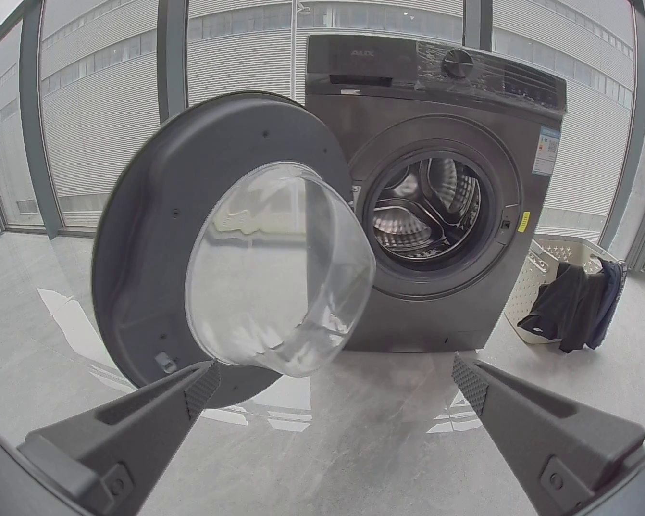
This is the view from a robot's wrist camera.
I need to know which is nearer the camera, the spot at pixel 200,273 or the spot at pixel 377,377. Answer in JSON. -> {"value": "spot at pixel 200,273"}
What's the distance between the spot at pixel 266,407 and the spot at pixel 406,325? [inches] Answer in JSON. -> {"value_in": 18}
Which one is less deep in the scene, the spot at pixel 403,104 or the spot at pixel 406,325? Answer in JSON. -> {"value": "spot at pixel 403,104"}
Given the spot at pixel 185,227 and the spot at pixel 266,407, return the one farther from the camera. Answer in JSON. -> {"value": "spot at pixel 266,407"}
Depth to the spot at pixel 424,48, please. [inches] Answer in JSON. -> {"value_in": 14}
Not the pixel distance, the real one: how far is the spot at pixel 403,104 from the spot at pixel 185,227? [inches] Answer in JSON. -> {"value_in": 17}
How much distance lies between the spot at pixel 200,273 and the spot at pixel 424,48, point to point? [inches] Answer in JSON. -> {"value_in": 21}
